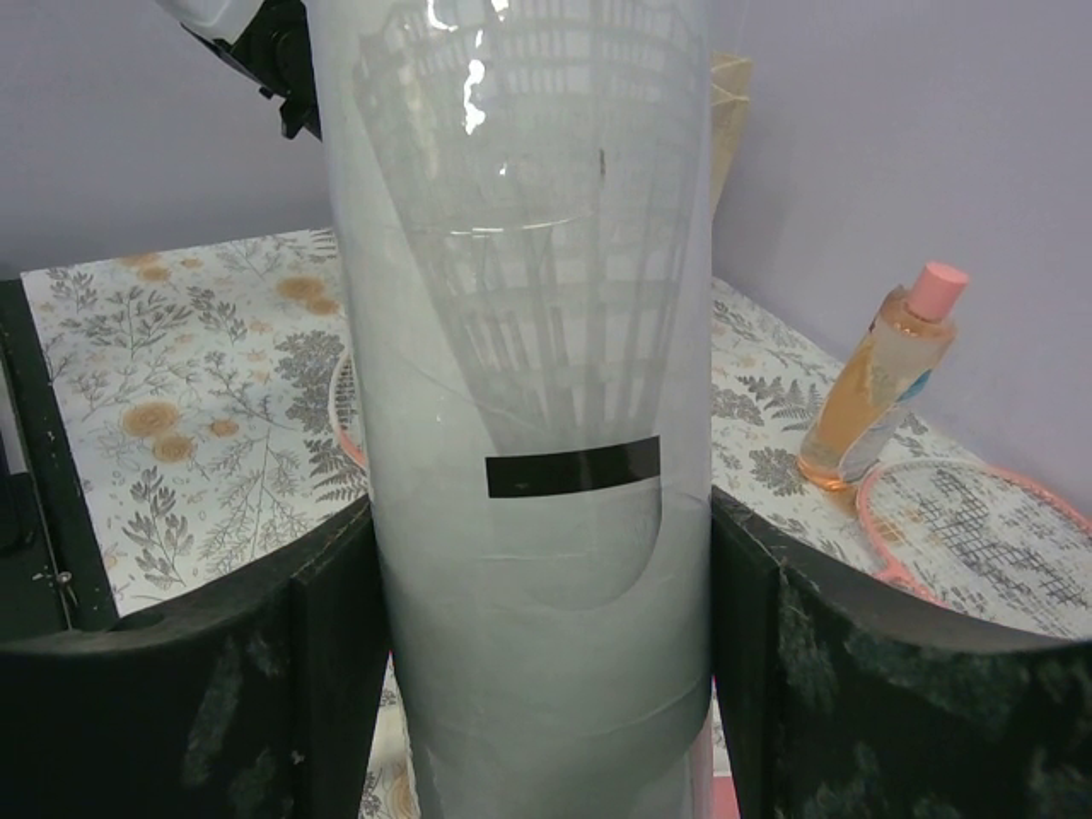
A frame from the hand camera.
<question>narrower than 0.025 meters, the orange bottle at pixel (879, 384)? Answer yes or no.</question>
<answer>No.</answer>
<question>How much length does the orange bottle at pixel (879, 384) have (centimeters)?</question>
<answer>Around 20.2 centimeters.</answer>
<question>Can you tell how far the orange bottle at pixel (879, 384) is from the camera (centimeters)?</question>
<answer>Around 50.7 centimeters.</answer>
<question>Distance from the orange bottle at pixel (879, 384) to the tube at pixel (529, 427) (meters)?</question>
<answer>Around 0.487 meters.</answer>
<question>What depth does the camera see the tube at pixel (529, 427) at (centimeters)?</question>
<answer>Around 9.1 centimeters.</answer>
